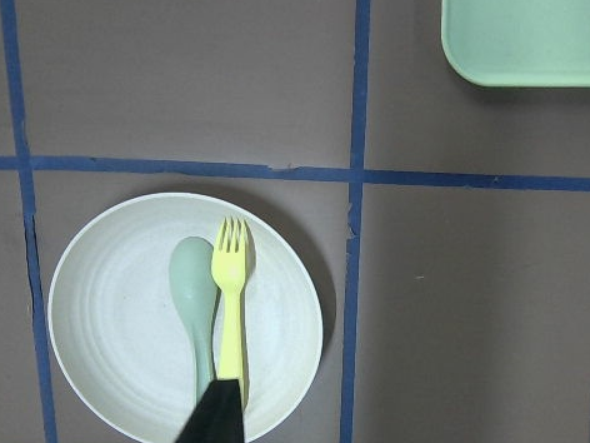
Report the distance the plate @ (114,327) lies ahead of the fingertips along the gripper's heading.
Close to 26.8 centimetres.
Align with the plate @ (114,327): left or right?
Left, as far as I can tell.
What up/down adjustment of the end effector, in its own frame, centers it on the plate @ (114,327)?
Go 7.7 centimetres down.
